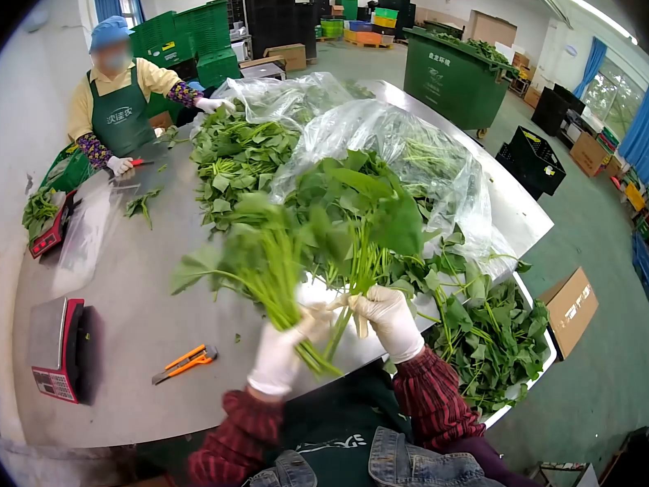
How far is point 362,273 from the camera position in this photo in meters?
0.30

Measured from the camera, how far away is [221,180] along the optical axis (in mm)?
623

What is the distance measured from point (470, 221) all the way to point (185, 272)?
70.3 cm

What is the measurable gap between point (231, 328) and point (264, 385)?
263 millimetres

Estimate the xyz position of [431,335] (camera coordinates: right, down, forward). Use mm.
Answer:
(312, 267, 654)

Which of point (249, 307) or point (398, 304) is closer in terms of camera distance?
point (398, 304)

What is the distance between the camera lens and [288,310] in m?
0.34

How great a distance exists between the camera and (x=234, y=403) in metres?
0.29

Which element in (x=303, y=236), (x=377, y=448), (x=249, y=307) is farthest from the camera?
(x=249, y=307)

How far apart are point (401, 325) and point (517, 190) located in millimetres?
908

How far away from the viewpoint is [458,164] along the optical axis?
68.8cm

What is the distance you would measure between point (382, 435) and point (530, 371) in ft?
2.10

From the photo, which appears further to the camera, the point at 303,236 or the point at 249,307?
the point at 249,307

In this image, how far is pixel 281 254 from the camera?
347 millimetres

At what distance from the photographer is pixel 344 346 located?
500 millimetres

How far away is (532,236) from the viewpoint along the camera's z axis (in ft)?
2.24

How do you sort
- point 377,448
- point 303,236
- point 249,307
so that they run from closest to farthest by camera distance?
point 377,448, point 303,236, point 249,307

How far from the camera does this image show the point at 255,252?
352 mm

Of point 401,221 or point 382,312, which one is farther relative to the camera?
point 382,312

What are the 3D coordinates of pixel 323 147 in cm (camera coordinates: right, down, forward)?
(-0.4, -28.2, 70.7)

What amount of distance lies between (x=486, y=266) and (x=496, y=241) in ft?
0.36

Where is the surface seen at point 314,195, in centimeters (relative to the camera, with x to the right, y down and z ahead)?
(-2.6, -12.3, 63.9)

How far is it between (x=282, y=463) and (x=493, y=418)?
2.040 feet
